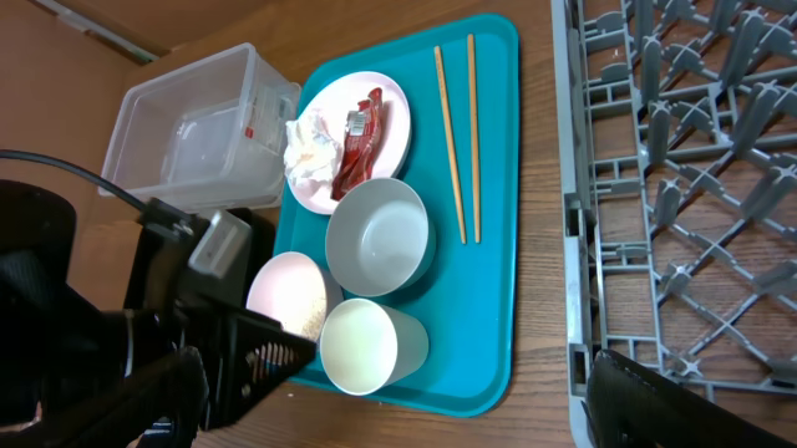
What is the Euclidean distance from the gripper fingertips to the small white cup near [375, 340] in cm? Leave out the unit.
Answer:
24.2
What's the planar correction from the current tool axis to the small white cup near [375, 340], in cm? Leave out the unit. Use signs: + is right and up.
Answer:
-1.7, -15.2
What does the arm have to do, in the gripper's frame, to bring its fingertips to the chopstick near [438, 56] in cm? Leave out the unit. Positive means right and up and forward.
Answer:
4.8, 5.2, 43.3
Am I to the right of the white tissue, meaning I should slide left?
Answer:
Yes.
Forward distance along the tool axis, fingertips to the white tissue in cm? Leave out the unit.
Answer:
42.3
